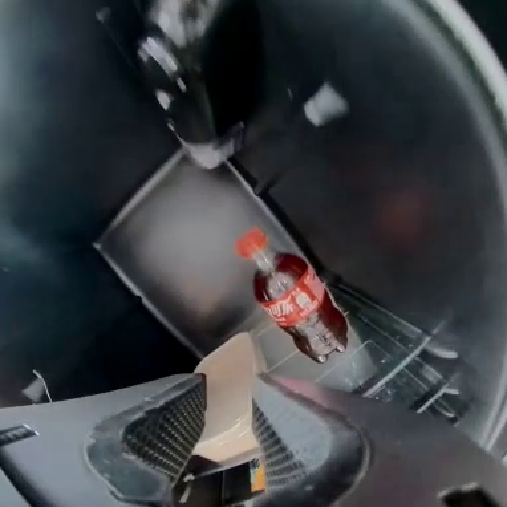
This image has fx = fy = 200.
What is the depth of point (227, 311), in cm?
40.3
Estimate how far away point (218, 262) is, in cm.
38.1
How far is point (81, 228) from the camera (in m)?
0.32
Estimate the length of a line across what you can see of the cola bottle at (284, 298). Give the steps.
Physical span ≈ 6.1 cm
Edges: (267, 312), (316, 274)
Span in pixels = √((316 - 267)² + (312 - 274)²) = 62 px
